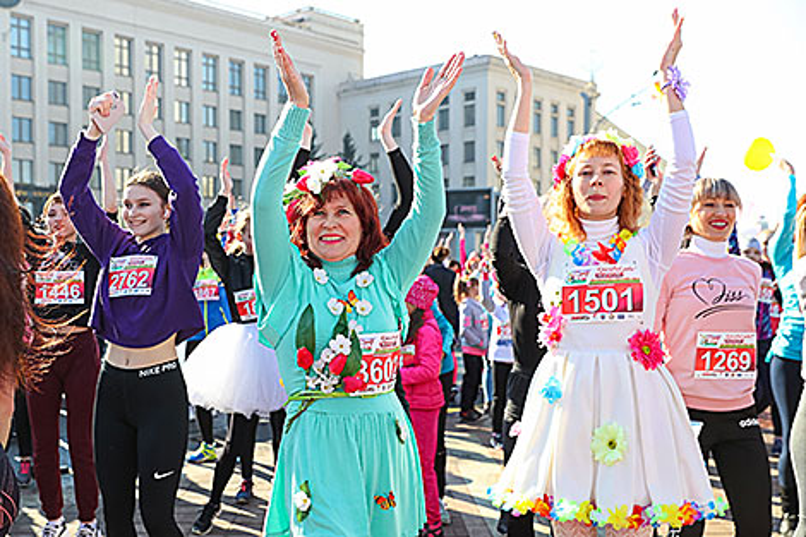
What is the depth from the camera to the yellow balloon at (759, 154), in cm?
570.3
